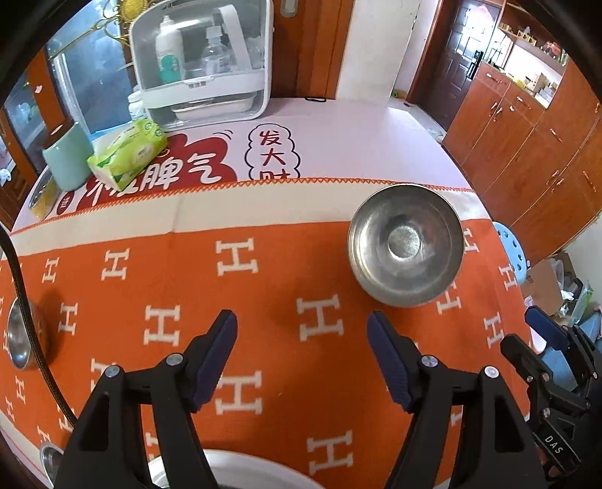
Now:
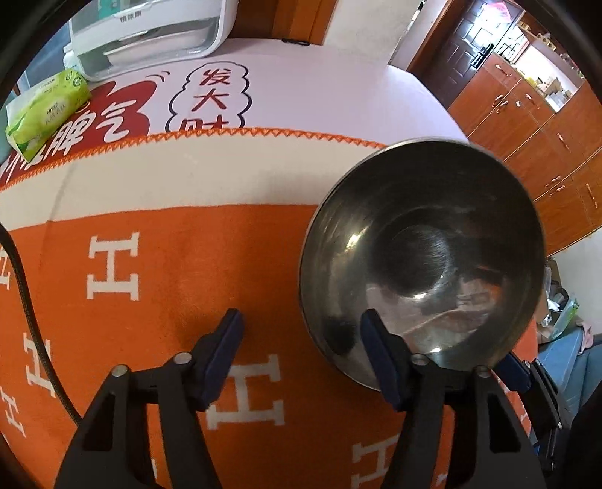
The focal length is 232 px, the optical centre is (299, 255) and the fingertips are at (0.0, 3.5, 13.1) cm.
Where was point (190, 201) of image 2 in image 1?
[281, 221]
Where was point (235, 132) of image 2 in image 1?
[296, 181]
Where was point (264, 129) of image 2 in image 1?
[313, 178]
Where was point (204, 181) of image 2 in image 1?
[286, 211]
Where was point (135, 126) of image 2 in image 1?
[224, 173]
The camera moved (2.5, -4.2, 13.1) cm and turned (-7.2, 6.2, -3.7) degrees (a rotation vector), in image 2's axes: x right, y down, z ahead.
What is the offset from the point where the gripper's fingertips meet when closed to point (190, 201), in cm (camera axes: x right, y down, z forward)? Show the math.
Match in image 1: (281, 221)
Lens distortion: too large to triangulate
Depth by eye ≈ 14.2 cm
Right of the camera ≈ -7.4 cm
Down from the camera ≈ -3.6 cm
Offset = (right, down, depth) − fingertips = (-7.4, -3.6, 14.2) − (0.0, 3.5, 13.1) = (-7.4, -7.1, 1.1) cm
Between the fingers? no
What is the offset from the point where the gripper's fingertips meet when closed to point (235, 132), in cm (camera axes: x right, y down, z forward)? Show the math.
Match in image 1: (296, 181)
Lens distortion: too large to triangulate
Depth by eye ≈ 17.1 cm
Right of the camera ≈ -5.4 cm
Down from the camera ≈ -10.4 cm
Offset = (right, down, depth) − fingertips = (-5.4, -10.4, 17.1) − (0.0, 3.5, 13.1) = (-5.4, -13.9, 4.0) cm
Between the fingers? no
